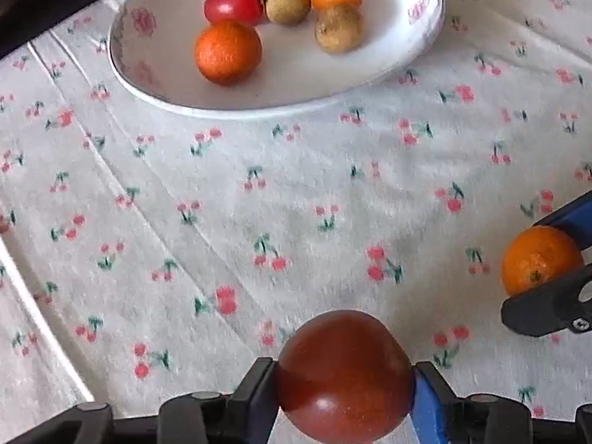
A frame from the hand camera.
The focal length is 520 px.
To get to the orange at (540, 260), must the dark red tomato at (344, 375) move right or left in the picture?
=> right
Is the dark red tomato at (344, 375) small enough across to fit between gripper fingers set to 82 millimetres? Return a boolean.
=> True
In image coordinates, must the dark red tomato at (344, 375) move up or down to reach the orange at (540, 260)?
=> up
